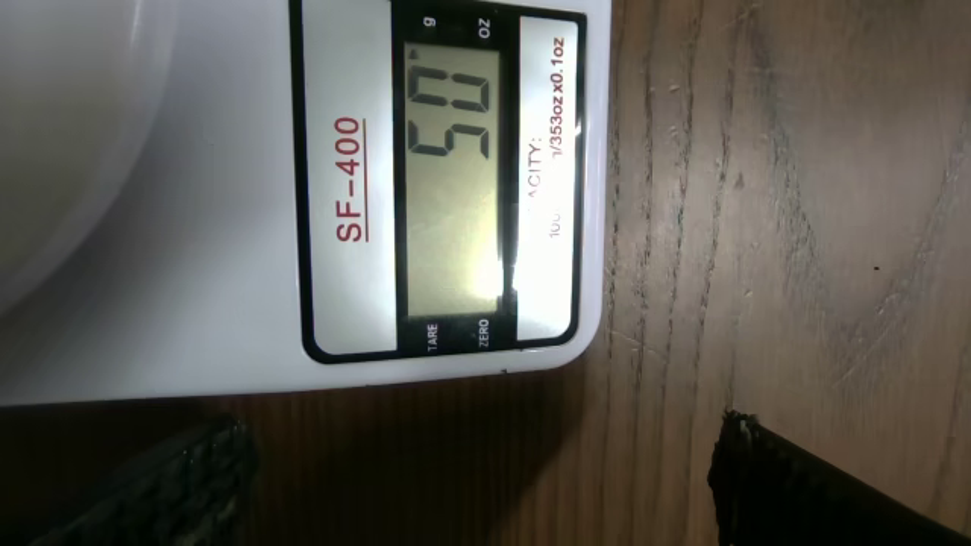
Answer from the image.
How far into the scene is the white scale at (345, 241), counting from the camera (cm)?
The camera is 9.1 cm from the white scale at (345, 241).
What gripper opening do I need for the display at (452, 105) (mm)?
roughly 18 mm
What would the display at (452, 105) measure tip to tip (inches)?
2.0 in or so.
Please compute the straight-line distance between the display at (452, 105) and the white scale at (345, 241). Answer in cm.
Roughly 3.3 cm in a straight line.
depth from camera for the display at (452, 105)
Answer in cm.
Estimated at 9.4 cm.
